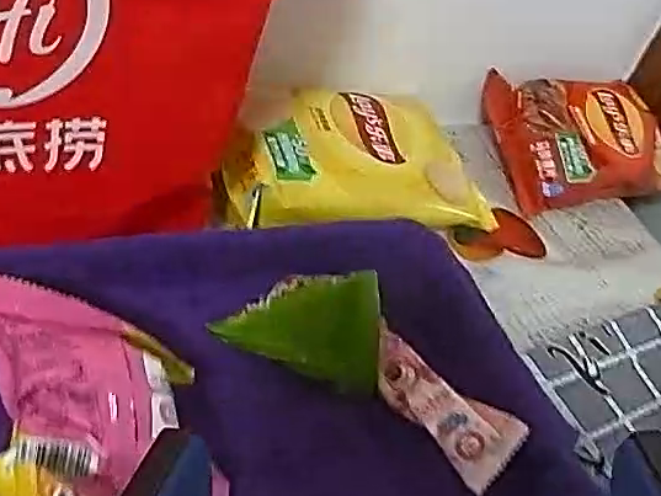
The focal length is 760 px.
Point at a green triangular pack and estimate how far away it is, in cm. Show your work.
Location: (324, 336)
Endpoints: (215, 320), (383, 335)
Size in the image = √((383 − 215)² + (335 − 320)²) = 169 px
True size ≈ 8.7 cm
Depth = focal length × true size ÷ size in the image = 760 × 8.7 ÷ 169 = 39.1 cm
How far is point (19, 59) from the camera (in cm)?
27.3
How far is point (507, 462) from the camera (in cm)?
37.0
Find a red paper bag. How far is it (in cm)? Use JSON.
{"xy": [22, 10], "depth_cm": 25.9}
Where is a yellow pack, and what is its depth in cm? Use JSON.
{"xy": [41, 490], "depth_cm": 23.4}
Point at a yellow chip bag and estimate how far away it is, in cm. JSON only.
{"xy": [361, 158], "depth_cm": 46.8}
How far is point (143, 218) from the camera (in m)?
0.367
